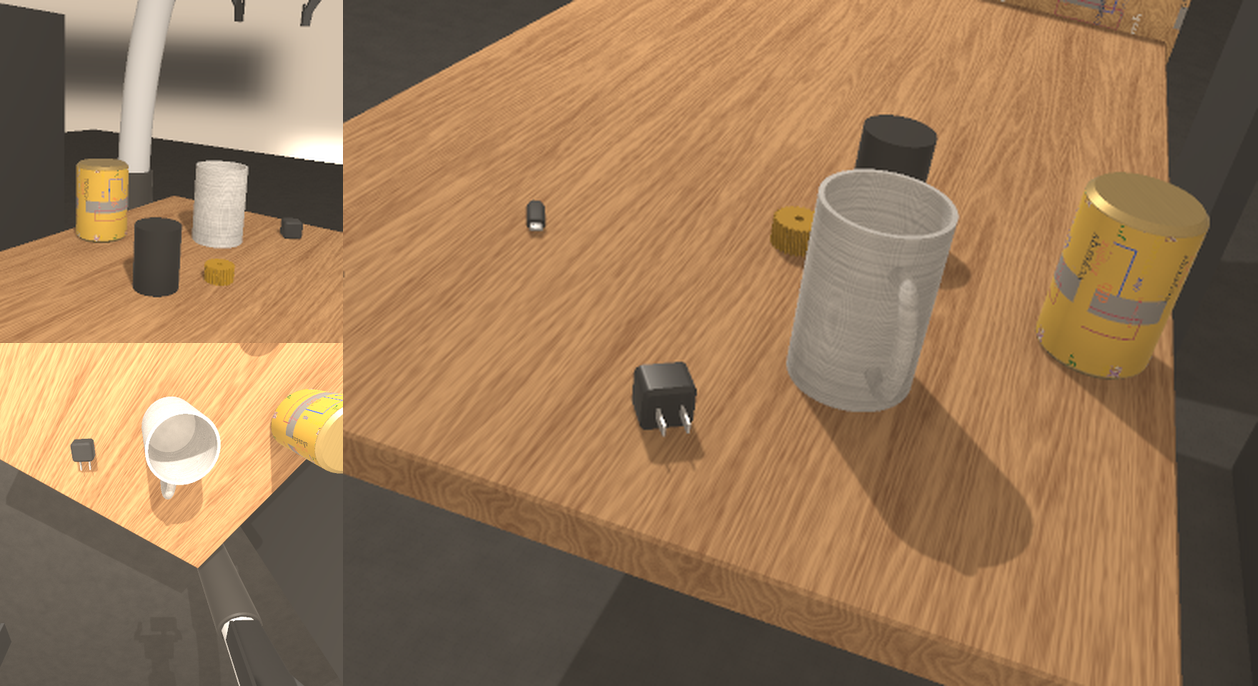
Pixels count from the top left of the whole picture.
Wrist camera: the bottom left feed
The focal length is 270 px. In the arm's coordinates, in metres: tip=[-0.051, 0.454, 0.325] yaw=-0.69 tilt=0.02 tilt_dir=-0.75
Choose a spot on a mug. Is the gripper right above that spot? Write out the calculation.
Mug: at (179, 443)
Where the gripper would land: (127, 433)
Gap right in the picture: about 0.070 m
Gap up in the picture: about -0.015 m
Picture right, in the arm's axes = (cos(yaw), sin(yaw)) = (cos(-0.69), sin(-0.69)) = (0.771, -0.637)
Picture up, in the arm's axes = (-sin(yaw), cos(yaw)) = (0.637, 0.771)
Move = gap right * picture right + gap up * picture up = 0.070 * (0.771, -0.637) + (-0.015) * (0.637, 0.771) = (0.044, -0.056) m
Goal = tip + move = (-0.051, 0.454) + (0.044, -0.056) = (-0.007, 0.398) m
Distance to move = sqrt(0.044^2 + (-0.056)^2) = 0.071 m
Lined up (within 0.02 m)? 0.071 >= 0.02, so no
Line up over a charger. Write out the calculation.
Charger: at (83, 451)
Where the gripper would land: (127, 433)
Gap right in the picture: about -0.059 m
Gap up in the picture: about -0.014 m
Picture right, in the arm's axes = (cos(yaw), sin(yaw)) = (cos(-0.69), sin(-0.69)) = (0.771, -0.637)
Picture up, in the arm's axes = (-sin(yaw), cos(yaw)) = (0.637, 0.771)
Move = gap right * picture right + gap up * picture up = -0.059 * (0.771, -0.637) + (-0.014) * (0.637, 0.771) = (-0.054, 0.027) m
Goal = tip + move = (-0.051, 0.454) + (-0.054, 0.027) = (-0.105, 0.481) m
Distance to move = sqrt((-0.054)^2 + 0.027^2) = 0.060 m
Lined up to begin with (within 0.02 m)? 0.060 >= 0.02, so no
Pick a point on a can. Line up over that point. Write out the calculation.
Can: at (321, 428)
Where the gripper would land: (127, 433)
Gap right in the picture: about 0.194 m
Gap up in the picture: about 0.023 m
Picture right, in the arm's axes = (cos(yaw), sin(yaw)) = (cos(-0.69), sin(-0.69)) = (0.771, -0.637)
Picture up, in the arm's axes = (-sin(yaw), cos(yaw)) = (0.637, 0.771)
Move = gap right * picture right + gap up * picture up = 0.194 * (0.771, -0.637) + 0.023 * (0.637, 0.771) = (0.164, -0.106) m
Goal = tip + move = (-0.051, 0.454) + (0.164, -0.106) = (0.113, 0.348) m
Distance to move = sqrt(0.164^2 + (-0.106)^2) = 0.195 m
Lined up to begin with (within 0.02 m)? 0.195 >= 0.02, so no
